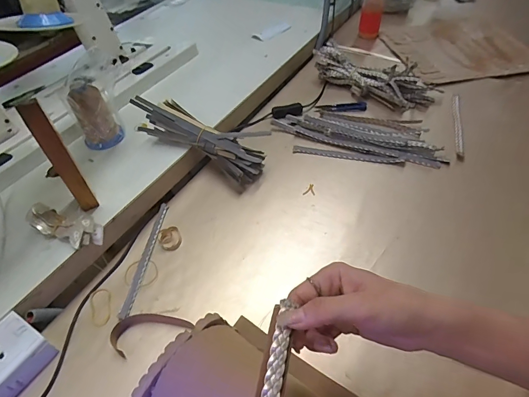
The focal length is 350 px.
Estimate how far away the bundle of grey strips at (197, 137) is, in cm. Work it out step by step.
Endpoints: (138, 126), (263, 166)
Physical size ≈ 22.3 cm
Size in pixels = √((263 - 138)² + (166 - 126)²) = 131 px
Distance from the camera = focal length × physical size / size in pixels = 350 × 22.3 / 131 = 59.6 cm
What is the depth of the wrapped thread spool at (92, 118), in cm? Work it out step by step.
Endpoints: (78, 77), (110, 148)
Physical size ≈ 13.3 cm
Size in pixels = √((110 - 78)² + (148 - 77)²) = 78 px
Distance from the camera = focal length × physical size / size in pixels = 350 × 13.3 / 78 = 59.7 cm
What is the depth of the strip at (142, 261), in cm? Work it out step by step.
Endpoints: (166, 204), (122, 319)
Physical size ≈ 18.0 cm
Size in pixels = √((166 - 122)² + (319 - 204)²) = 123 px
Distance from the camera = focal length × physical size / size in pixels = 350 × 18.0 / 123 = 51.2 cm
